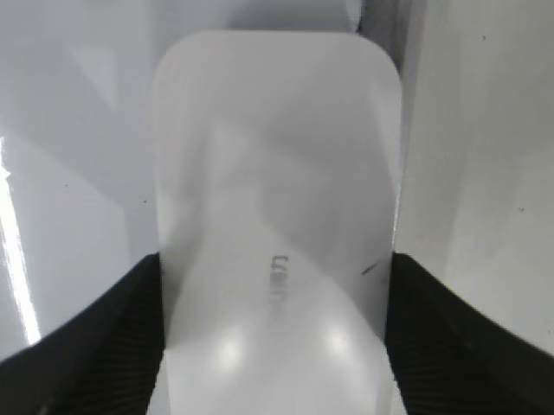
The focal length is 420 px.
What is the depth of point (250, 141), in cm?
10.2
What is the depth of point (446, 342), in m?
0.08
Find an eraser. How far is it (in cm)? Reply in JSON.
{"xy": [278, 173], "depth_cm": 10.3}
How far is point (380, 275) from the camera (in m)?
0.11
